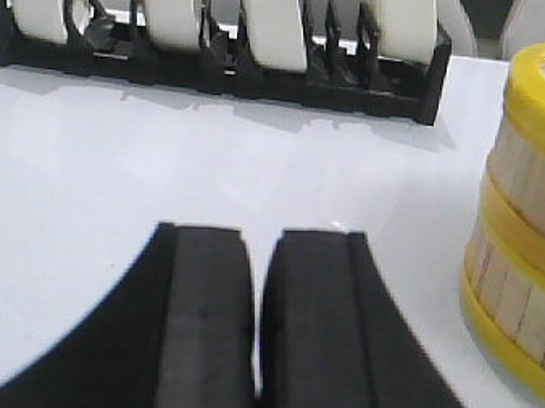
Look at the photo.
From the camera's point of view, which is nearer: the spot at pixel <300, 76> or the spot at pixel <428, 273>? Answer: the spot at pixel <428, 273>
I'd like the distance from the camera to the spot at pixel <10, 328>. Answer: 397 mm
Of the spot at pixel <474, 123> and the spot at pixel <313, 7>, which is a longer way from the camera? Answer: the spot at pixel <313, 7>
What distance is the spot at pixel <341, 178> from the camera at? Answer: 593 mm
